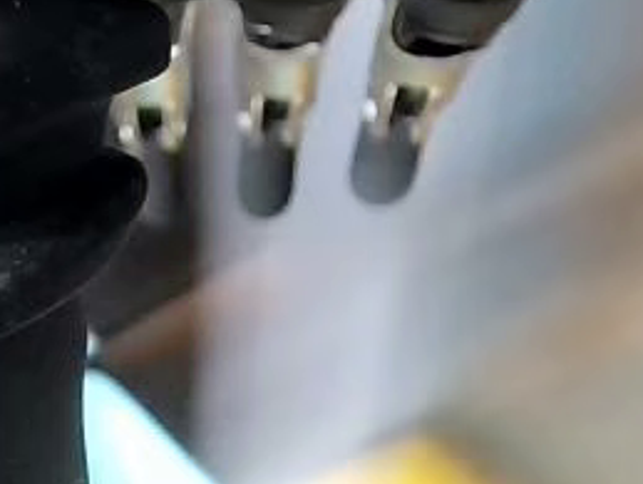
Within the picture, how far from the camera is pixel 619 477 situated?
882mm

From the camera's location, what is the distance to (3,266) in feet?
0.195

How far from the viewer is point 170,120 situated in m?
0.141

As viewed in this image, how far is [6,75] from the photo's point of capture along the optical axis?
0.184 ft

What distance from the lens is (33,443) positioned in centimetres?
6.9

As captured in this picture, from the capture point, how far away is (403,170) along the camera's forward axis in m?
0.159

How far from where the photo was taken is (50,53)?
5.9 centimetres

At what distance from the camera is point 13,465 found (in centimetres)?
6.8
